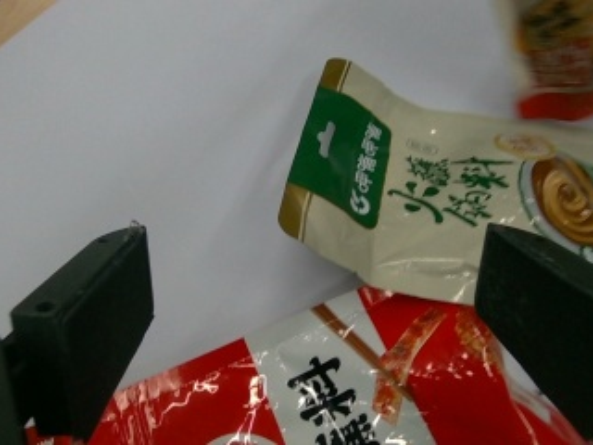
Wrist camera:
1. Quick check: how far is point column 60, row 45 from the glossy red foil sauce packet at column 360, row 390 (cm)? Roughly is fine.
32 cm
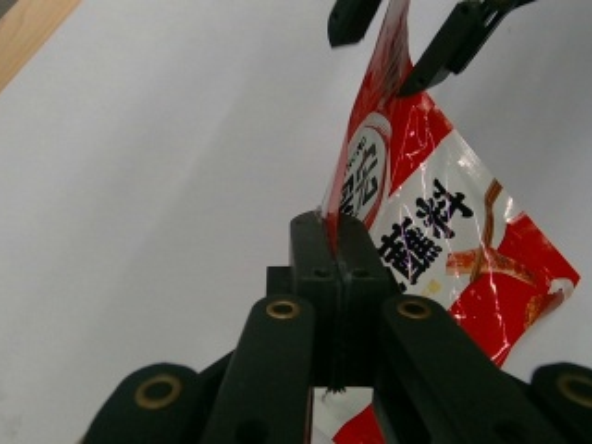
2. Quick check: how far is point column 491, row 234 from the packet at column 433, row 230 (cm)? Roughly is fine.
3 cm
